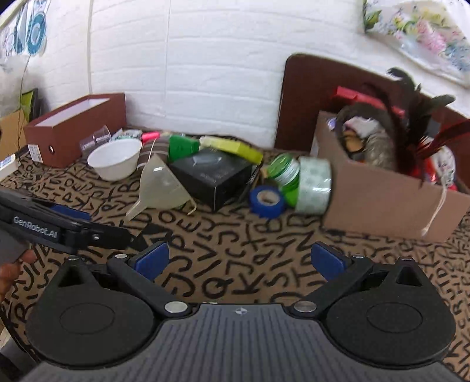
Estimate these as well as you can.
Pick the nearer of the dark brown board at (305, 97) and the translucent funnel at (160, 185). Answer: the translucent funnel
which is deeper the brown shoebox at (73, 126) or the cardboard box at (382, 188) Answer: the brown shoebox
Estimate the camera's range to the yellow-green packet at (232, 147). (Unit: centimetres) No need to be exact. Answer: around 39cm
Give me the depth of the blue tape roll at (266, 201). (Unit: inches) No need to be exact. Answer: around 14in
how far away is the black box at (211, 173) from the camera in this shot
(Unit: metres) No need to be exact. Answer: around 0.34m
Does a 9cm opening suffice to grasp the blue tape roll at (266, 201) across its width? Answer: yes
